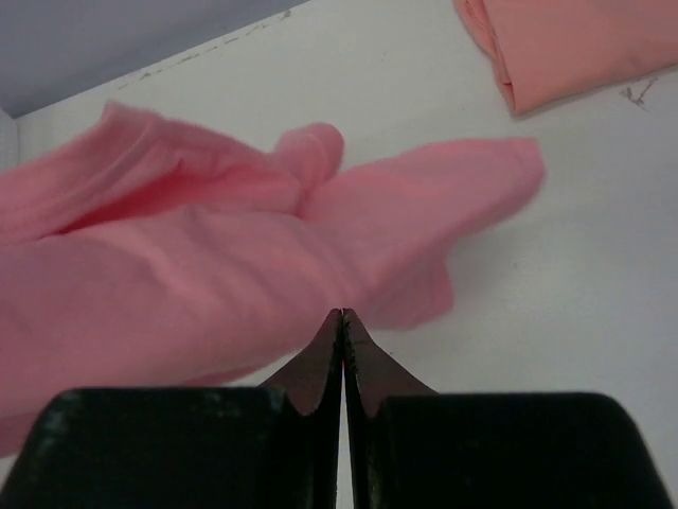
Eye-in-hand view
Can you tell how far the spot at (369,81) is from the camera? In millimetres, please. 498
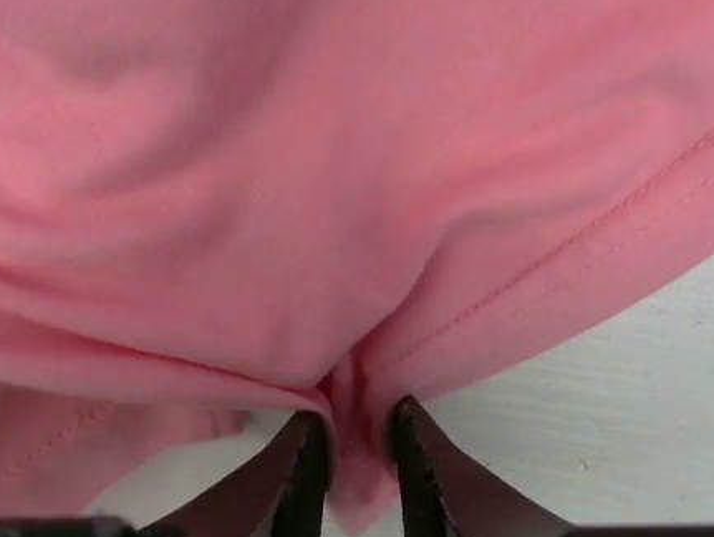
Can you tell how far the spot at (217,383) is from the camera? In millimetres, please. 136
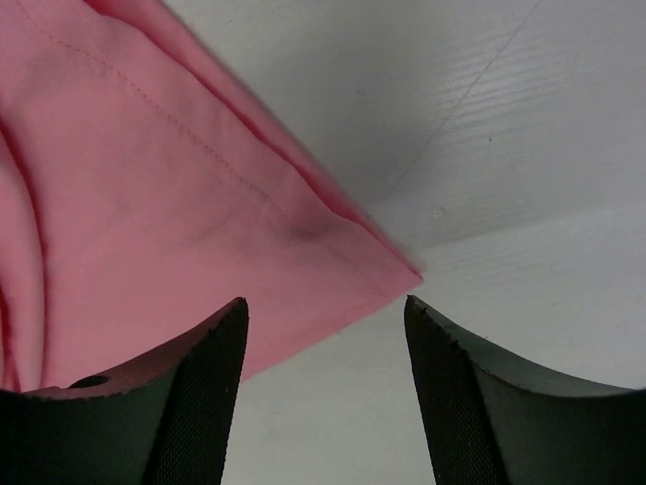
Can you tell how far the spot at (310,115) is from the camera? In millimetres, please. 134
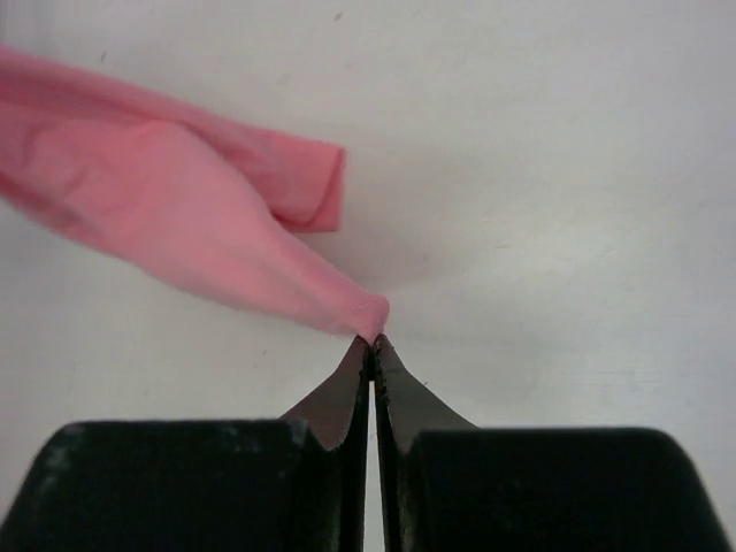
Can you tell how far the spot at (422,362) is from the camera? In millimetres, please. 383
